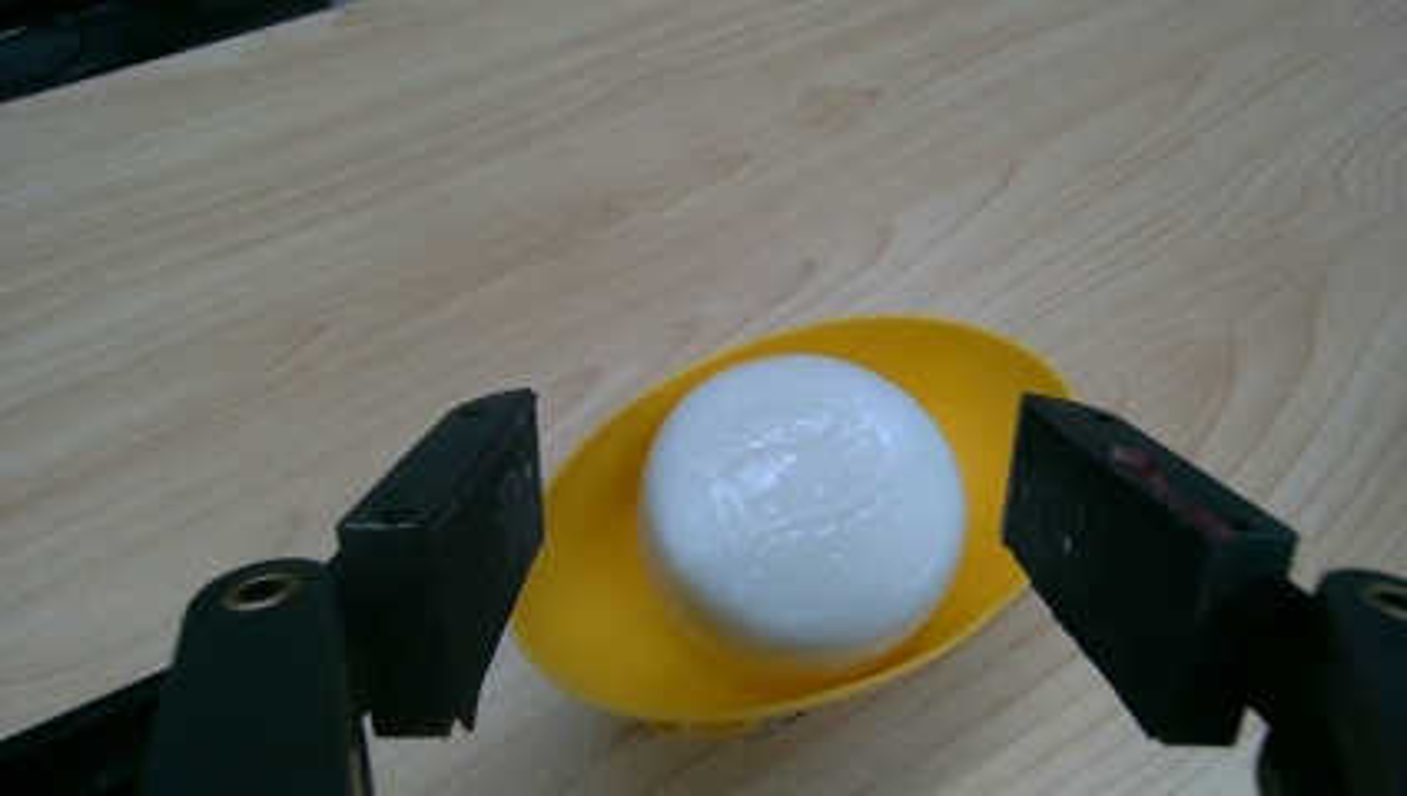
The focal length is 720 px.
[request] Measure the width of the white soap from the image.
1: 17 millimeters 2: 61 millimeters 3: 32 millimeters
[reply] 2: 61 millimeters
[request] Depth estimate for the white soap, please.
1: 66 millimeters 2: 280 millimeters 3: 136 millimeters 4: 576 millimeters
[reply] 3: 136 millimeters
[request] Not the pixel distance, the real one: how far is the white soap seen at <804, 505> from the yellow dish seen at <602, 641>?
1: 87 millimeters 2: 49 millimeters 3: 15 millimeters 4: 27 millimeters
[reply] 2: 49 millimeters
